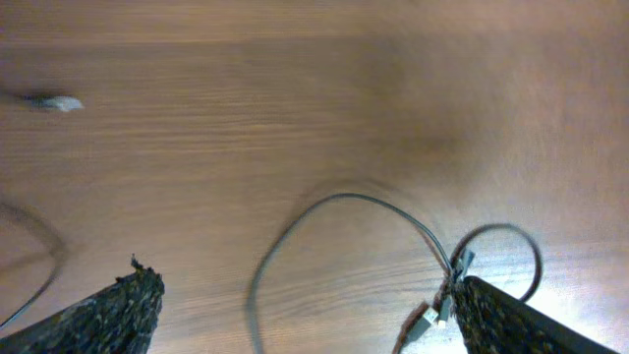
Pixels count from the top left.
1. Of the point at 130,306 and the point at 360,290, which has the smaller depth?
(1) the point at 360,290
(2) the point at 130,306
(2)
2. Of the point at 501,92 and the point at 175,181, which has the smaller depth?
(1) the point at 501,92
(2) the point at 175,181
(2)
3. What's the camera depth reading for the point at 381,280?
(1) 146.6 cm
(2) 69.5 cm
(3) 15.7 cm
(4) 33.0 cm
(4)
